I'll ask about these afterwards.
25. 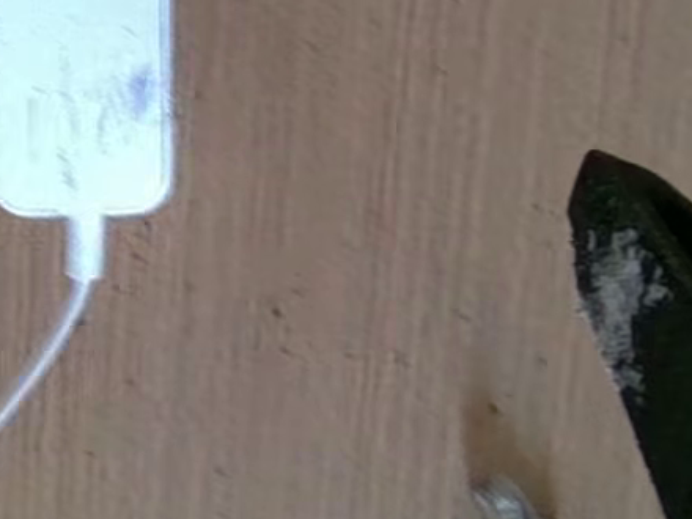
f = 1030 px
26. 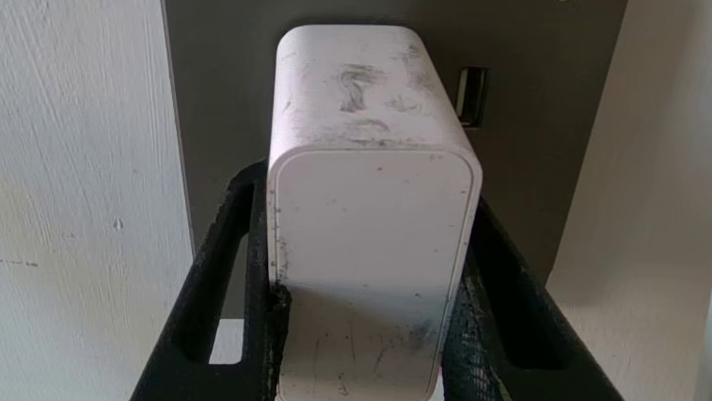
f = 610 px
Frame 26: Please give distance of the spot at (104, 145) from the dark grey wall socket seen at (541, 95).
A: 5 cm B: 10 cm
B
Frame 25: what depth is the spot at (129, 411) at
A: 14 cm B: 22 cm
B
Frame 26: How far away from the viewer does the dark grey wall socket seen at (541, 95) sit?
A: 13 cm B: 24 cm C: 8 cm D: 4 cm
A
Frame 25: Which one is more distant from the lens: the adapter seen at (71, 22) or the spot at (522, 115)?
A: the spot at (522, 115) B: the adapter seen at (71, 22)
A
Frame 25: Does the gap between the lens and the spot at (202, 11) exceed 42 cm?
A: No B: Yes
A
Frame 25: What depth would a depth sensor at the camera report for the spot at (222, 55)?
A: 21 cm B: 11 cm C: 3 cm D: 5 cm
A
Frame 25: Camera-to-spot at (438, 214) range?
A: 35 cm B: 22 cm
B
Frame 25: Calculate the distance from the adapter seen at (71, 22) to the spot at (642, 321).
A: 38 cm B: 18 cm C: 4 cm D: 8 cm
D
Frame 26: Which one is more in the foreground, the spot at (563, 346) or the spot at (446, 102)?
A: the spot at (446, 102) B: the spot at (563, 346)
B
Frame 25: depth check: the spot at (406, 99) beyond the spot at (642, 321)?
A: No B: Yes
B
